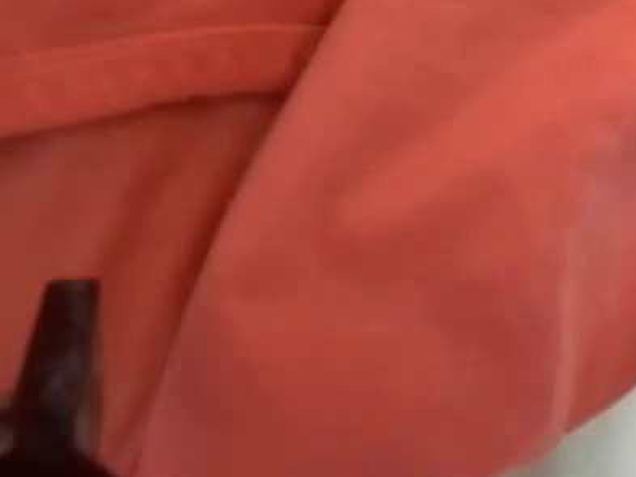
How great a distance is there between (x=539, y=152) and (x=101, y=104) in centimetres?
6.3

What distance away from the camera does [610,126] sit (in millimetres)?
170

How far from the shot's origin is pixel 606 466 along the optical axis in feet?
0.785

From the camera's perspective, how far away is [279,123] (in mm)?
172

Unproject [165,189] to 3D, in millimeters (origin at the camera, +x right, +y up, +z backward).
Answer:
(-24, 8, -187)

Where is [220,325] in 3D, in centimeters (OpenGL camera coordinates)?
(-1.4, -1.3, -17.5)

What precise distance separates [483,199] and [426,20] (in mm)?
27

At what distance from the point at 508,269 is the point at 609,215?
1.8 centimetres

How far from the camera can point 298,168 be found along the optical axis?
17.2cm

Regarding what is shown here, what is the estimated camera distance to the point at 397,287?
17.4 cm

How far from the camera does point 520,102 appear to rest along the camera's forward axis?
171 millimetres

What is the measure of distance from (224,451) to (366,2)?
0.231 feet

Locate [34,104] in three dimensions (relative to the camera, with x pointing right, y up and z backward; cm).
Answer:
(-4.1, 2.0, -16.9)

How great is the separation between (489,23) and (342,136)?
1.02 inches

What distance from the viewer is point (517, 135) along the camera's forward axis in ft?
0.558

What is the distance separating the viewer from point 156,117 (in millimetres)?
181

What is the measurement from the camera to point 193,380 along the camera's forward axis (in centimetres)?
17.7

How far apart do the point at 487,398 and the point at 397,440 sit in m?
0.015
